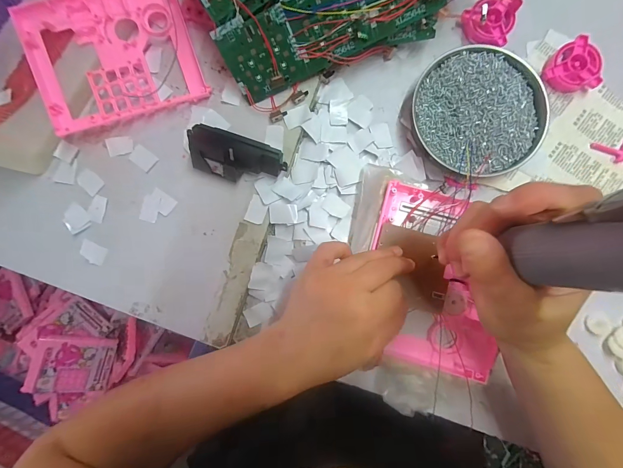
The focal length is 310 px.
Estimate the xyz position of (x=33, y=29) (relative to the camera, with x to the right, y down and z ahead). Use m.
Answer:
(-0.286, -0.210, 0.314)

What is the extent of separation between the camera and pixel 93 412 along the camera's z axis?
0.823 ft

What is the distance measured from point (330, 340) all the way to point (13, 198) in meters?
0.481

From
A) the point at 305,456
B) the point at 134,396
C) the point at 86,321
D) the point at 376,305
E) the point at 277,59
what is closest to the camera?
the point at 376,305

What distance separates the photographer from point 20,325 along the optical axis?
2.581 ft

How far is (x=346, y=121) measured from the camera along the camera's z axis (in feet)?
1.109

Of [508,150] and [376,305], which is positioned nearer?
[376,305]

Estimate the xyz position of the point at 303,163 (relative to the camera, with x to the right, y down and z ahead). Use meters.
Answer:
(-0.009, -0.076, 0.331)

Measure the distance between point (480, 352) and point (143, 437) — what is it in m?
0.307

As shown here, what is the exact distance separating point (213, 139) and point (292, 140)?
0.083m

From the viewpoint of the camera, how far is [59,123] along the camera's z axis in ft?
1.048

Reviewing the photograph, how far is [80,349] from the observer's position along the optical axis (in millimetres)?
735

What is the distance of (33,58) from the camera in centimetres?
31.4

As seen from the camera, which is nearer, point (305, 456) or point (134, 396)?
point (134, 396)

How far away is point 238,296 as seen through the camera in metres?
0.323

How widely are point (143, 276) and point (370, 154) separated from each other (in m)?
0.282

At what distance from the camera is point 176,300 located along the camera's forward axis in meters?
0.331

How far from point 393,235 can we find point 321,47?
0.661 feet

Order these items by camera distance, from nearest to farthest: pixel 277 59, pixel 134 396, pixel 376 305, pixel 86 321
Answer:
1. pixel 376 305
2. pixel 134 396
3. pixel 277 59
4. pixel 86 321

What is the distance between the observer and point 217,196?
33.1 centimetres

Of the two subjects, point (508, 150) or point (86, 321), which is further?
point (86, 321)

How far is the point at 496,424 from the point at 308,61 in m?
0.427

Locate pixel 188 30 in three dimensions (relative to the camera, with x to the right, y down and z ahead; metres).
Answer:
(-0.137, -0.227, 0.341)
